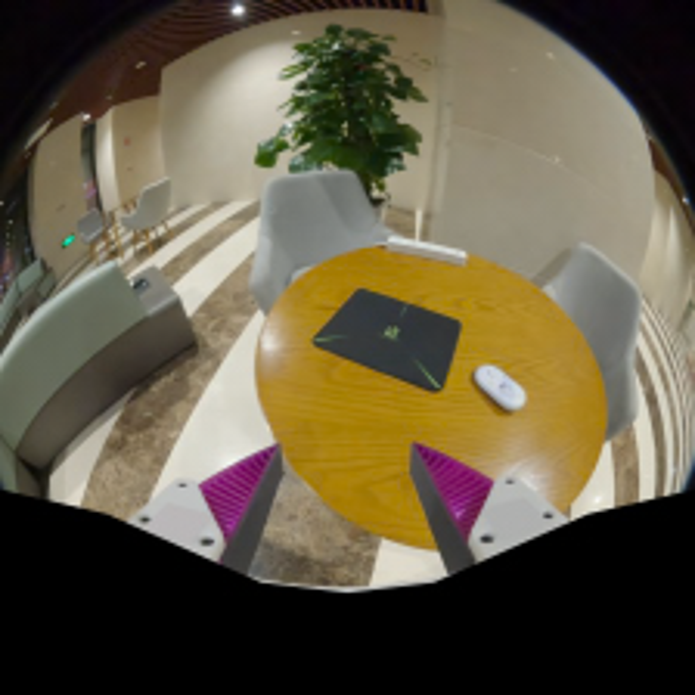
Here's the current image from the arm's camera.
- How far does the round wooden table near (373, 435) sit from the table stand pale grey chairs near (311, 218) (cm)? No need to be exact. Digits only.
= 112
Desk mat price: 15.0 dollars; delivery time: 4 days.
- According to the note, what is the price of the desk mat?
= The desk mat costs 15.0 dollars.
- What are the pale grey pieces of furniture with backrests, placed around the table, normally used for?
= Sitting on
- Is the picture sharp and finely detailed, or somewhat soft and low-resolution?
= Somewhat soft and low-resolution
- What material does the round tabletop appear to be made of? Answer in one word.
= Wood
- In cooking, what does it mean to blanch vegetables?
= Briefly boil, then cool quickly
